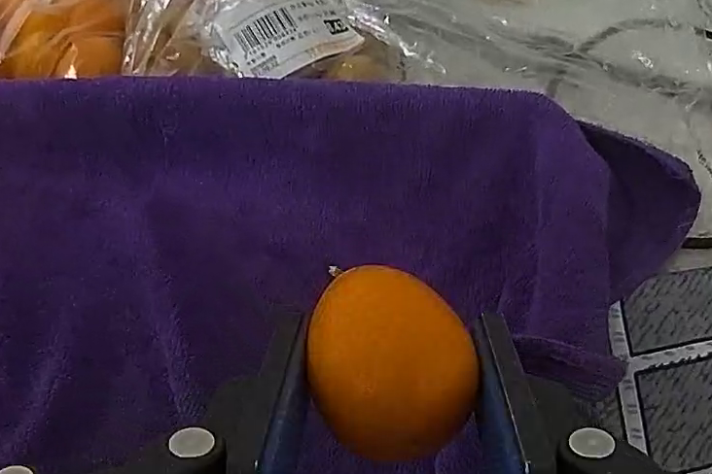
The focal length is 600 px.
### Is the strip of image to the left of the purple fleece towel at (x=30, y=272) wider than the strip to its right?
No.

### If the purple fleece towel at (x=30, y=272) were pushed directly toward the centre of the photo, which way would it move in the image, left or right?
Right.

